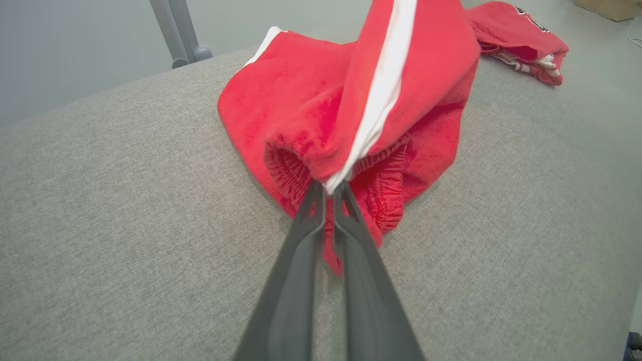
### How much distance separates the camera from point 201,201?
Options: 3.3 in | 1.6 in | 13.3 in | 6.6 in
6.6 in

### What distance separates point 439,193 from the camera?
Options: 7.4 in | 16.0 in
7.4 in

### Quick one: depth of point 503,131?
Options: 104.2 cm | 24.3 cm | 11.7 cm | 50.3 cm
24.3 cm

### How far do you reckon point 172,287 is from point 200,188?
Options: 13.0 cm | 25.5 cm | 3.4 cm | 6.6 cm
6.6 cm

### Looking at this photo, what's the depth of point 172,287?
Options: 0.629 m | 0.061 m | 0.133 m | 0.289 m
0.133 m

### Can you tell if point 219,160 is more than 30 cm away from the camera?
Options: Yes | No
No

